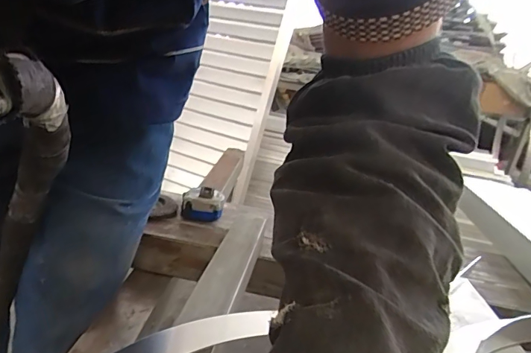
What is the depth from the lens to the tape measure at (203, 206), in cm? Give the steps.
Opposite edges: (181, 204), (224, 204)
Real size parallel to the image plane ≈ 6.7 cm
Size in the image = 224 − 181 = 43 px
Focal length ≈ 430 px
Depth = focal length × real size / size in the image = 430 × 6.7 / 43 = 67.0 cm
